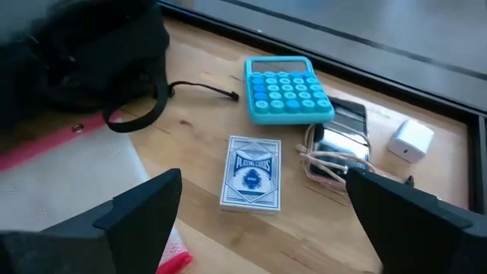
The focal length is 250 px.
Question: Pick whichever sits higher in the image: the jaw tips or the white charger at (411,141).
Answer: The white charger at (411,141).

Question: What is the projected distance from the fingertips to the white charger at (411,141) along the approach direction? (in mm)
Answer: 195 mm.

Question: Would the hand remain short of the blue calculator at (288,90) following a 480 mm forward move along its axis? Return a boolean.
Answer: False

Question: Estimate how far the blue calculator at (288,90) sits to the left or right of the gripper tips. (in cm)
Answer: Right by 4.8 cm.

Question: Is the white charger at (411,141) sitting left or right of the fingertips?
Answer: Right.

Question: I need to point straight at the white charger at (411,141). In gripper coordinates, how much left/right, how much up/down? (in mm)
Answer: Right by 203 mm, down by 58 mm.

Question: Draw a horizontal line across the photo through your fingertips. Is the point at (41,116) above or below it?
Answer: Above.

